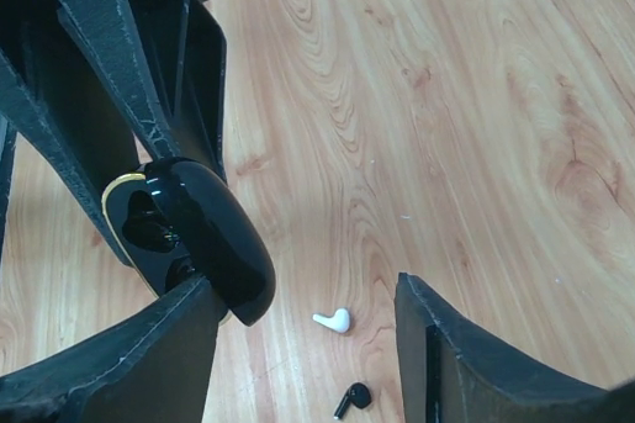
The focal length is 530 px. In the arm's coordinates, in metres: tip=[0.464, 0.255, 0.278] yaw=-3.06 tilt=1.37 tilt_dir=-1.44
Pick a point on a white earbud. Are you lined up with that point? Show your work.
White earbud: at (337, 322)
Spot straight below the gripper: (398, 418)
Gap right in the picture: about -0.041 m
Gap up in the picture: about 0.070 m
Picture right, in the arm's axes = (cos(yaw), sin(yaw)) = (cos(-3.06), sin(-3.06)) = (-0.997, -0.082)
Picture up, in the arm's axes = (-sin(yaw), cos(yaw)) = (0.082, -0.997)
Move = gap right * picture right + gap up * picture up = -0.041 * (-0.997, -0.082) + 0.070 * (0.082, -0.997) = (0.047, -0.066) m
Target = tip + move = (0.464, 0.255) + (0.047, -0.066) = (0.511, 0.189) m
Length of the move = sqrt(0.047^2 + (-0.066)^2) = 0.081 m
Lined up (within 0.02 m)? 0.081 >= 0.02, so no
